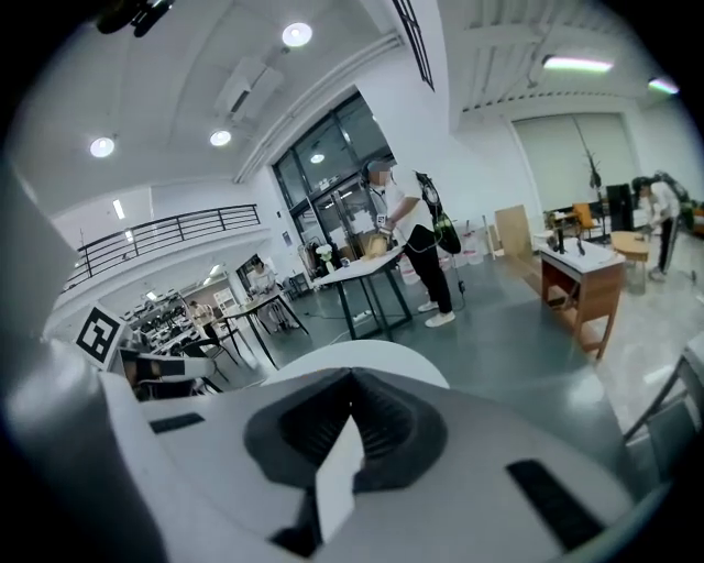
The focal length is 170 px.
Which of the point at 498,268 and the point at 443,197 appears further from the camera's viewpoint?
the point at 443,197

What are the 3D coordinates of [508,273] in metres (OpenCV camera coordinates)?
(1.966, -0.150, 1.658)

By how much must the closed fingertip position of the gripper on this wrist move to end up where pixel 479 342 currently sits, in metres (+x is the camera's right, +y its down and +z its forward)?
(0.927, 0.370, 0.912)

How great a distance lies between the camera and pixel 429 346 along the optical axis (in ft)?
3.991

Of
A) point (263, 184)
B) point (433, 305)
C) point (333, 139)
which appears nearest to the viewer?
point (433, 305)

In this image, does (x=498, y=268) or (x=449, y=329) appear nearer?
(x=449, y=329)

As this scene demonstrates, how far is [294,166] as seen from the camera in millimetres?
4171

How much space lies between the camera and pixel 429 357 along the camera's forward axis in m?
1.113

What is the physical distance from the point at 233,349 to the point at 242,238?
326.1cm

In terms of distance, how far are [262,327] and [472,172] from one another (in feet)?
17.544

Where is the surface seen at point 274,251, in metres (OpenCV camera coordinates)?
(-2.643, -1.129, 5.194)

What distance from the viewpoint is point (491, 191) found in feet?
7.299

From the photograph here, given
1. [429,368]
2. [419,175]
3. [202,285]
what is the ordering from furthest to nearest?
[202,285] > [419,175] > [429,368]

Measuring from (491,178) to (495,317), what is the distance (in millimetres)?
2660

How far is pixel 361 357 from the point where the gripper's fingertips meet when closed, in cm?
34.3

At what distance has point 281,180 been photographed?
14.749 ft

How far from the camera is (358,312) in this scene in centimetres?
240.7

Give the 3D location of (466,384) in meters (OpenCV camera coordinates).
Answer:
(0.666, 0.585, 0.782)

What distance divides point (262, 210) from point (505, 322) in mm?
6294

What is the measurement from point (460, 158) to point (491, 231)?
143.1cm

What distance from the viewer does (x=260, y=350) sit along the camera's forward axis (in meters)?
2.382

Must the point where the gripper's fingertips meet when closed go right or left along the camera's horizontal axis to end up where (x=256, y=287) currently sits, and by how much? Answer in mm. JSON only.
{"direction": "left", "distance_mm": 1754}

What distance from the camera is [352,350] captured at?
0.463 metres

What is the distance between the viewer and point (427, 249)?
1.314 m

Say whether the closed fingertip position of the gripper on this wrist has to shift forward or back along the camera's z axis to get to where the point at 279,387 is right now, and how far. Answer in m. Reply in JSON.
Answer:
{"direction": "back", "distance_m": 0.027}

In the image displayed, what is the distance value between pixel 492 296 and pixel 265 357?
9.437 ft
